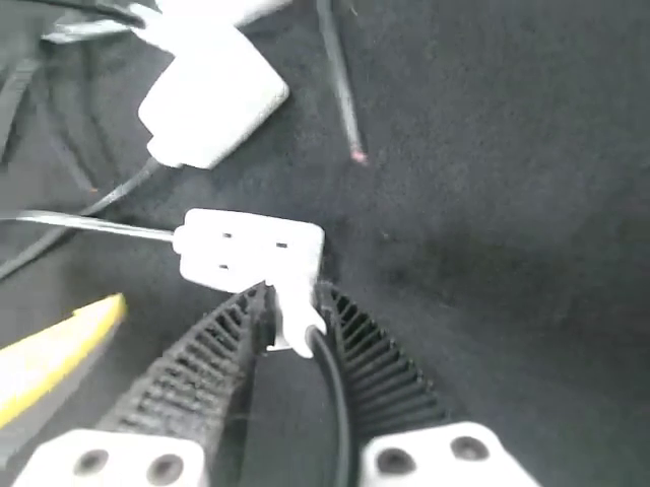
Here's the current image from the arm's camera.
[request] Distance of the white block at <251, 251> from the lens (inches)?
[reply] 6.2
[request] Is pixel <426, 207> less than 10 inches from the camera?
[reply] Yes
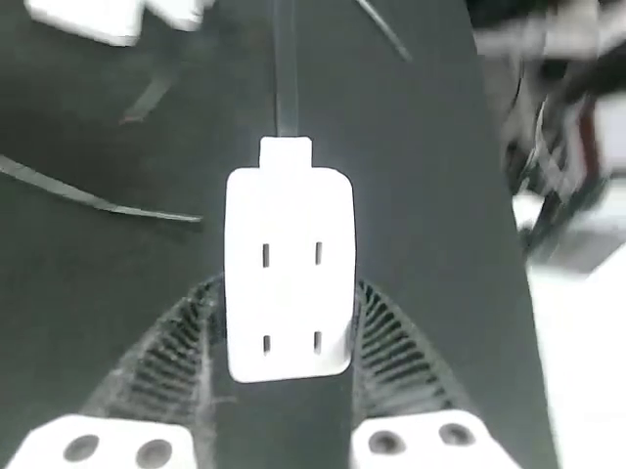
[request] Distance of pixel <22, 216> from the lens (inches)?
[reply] 10.3
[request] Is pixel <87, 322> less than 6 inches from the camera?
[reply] No
